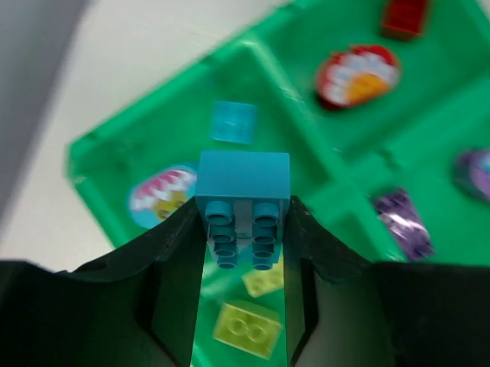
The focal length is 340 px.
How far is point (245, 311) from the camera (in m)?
0.27
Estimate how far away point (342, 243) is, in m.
0.09
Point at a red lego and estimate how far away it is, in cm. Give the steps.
Pixel: (406, 10)
Edges: (386, 11), (424, 21)
Apparent size = sqrt((424 - 386)**2 + (21 - 11)**2) = 39 px
Physical size ~ 3.1 cm
Depth = focal length * physical size / apparent size = 340 * 3.1 / 39 = 27.0 cm
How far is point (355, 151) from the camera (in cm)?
28.1
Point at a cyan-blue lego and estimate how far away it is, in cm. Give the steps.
Pixel: (243, 186)
Edges: (198, 208), (287, 212)
Apparent size = sqrt((287 - 198)**2 + (212 - 208)**2) = 89 px
Physical size ~ 3.1 cm
Depth = focal length * physical size / apparent size = 340 * 3.1 / 89 = 11.8 cm
